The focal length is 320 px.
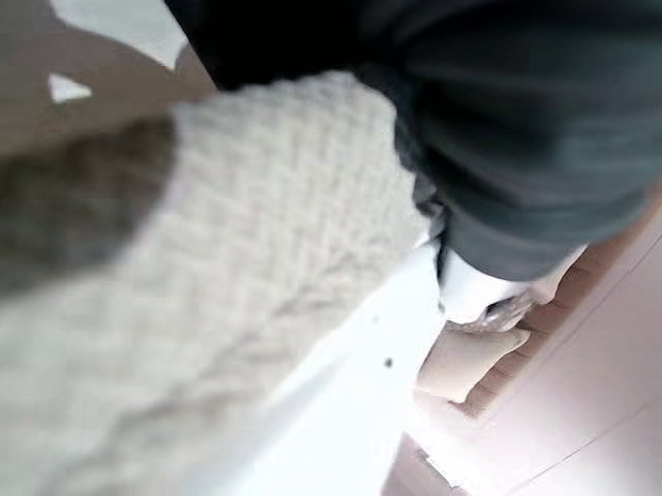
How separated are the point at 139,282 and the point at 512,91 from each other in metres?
0.14

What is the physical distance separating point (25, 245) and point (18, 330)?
0.071 ft

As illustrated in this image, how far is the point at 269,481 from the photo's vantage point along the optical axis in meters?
0.15

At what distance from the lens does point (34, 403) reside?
8.3 cm

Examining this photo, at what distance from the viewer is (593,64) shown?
0.323 feet

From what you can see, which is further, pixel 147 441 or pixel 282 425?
pixel 282 425

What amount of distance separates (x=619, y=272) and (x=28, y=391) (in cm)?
135.9

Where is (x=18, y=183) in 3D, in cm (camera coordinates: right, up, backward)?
(-8.4, 2.2, -8.5)

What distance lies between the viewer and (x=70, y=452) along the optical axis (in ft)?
0.29

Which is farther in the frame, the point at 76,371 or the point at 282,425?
the point at 282,425

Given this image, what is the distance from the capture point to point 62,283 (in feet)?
0.29

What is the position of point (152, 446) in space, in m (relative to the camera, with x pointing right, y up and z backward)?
(-0.058, -0.056, -0.102)

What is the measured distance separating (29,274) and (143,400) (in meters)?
0.05

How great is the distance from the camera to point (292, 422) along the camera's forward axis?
0.15m

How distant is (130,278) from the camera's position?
0.10m

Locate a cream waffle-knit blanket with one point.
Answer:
(260, 259)

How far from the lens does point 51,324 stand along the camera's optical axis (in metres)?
0.09
